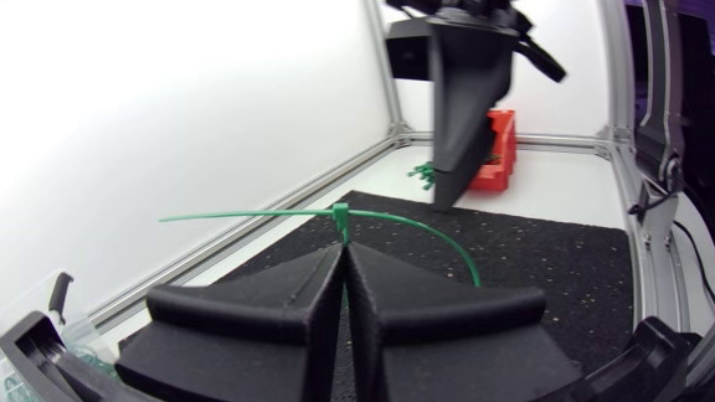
In camera coordinates, the surface at [345, 129] has a depth of 31.9 inches.
The surface at [266, 173] sits 25.2 inches from the camera.
The range from the camera to the surface at [231, 235] is 21.6 inches.
Behind the surface at [484, 150], at a greater camera distance, sits the surface at [418, 117], by 28.1 inches.
The vector from the surface at [266, 173] to the surface at [418, 117] has a length of 21.1 inches.
A straight line from the surface at [484, 150] to the surface at [447, 259] would be 9.3 inches long.
The 3D distance between the surface at [345, 129] and the surface at [231, 235] comes to 17.7 inches.
